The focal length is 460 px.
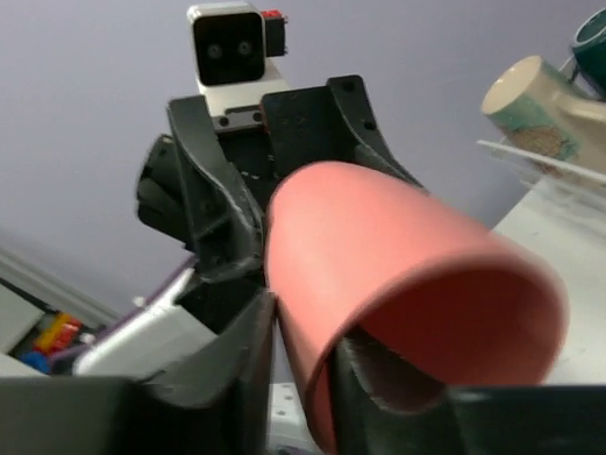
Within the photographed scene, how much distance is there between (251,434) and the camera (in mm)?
78

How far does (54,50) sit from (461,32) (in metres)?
0.539

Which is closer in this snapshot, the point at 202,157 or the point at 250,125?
the point at 202,157

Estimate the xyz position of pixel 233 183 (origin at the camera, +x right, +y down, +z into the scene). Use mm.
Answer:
(-31, -20, 205)

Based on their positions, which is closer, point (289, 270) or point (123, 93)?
point (289, 270)

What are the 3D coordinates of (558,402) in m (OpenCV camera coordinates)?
(0.019, 0.013, 0.032)

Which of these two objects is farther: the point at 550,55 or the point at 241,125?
the point at 550,55

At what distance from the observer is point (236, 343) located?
99mm

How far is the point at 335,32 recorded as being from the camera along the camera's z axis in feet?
1.986

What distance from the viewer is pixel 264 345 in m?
0.104

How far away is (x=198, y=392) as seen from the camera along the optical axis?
2.80 inches

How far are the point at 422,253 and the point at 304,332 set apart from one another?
0.036 m

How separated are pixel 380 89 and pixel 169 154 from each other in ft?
1.309

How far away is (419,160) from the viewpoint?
67.4 cm

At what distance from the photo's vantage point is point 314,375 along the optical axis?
109 millimetres

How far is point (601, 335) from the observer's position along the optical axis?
430mm

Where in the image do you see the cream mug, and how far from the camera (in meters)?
(549, 108), 0.449 meters

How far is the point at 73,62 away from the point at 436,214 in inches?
24.86
